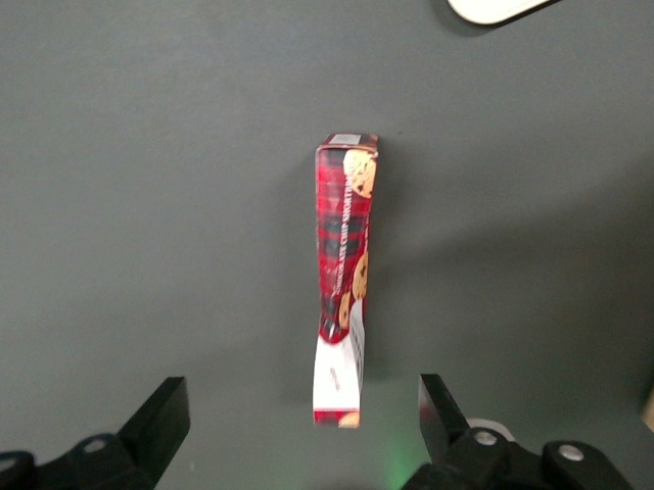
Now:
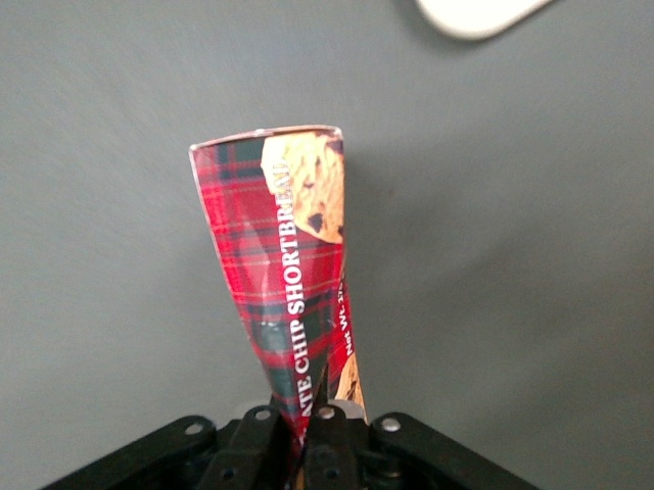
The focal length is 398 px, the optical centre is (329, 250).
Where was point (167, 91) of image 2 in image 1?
[254, 33]
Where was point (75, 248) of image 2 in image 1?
[174, 140]
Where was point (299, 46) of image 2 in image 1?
[354, 12]
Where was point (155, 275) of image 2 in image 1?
[227, 167]
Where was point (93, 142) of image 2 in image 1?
[197, 64]
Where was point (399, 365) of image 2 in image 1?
[388, 259]
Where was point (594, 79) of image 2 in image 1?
[565, 67]
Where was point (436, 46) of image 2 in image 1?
[453, 26]
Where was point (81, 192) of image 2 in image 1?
[183, 100]
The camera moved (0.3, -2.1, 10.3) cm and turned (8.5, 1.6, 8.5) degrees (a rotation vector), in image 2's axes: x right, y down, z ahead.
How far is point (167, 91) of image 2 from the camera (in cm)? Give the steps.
Same point in image 1: (254, 33)
Lens distortion: small
Corrected for the turn = (254, 33) rotated by (-8.5, -1.6, -8.5) degrees = (222, 116)
Parallax in x = 222 - 167 = 55 px
Pixels from centre = 222 - 329 = -107 px
Depth = (focal length * move right - pixels from centre * move ahead) / parallax = (398 * 0.3 - (-107) * 10.3) / 55 = (119.4 - (-1102.1)) / 55 = 1221.5 / 55 = 22.2 cm
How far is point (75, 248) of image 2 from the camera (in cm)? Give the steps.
Same point in image 1: (174, 140)
Lens distortion: small
Corrected for the turn = (174, 140) rotated by (-8.5, -1.6, -8.5) degrees = (155, 225)
Parallax in x = 155 - 75 = 80 px
Pixels from centre = 155 - 329 = -174 px
Depth = (focal length * move right - pixels from centre * move ahead) / parallax = (398 * 0.3 - (-174) * 10.3) / 80 = (119.4 - (-1792.2)) / 80 = 1911.6 / 80 = 23.9 cm
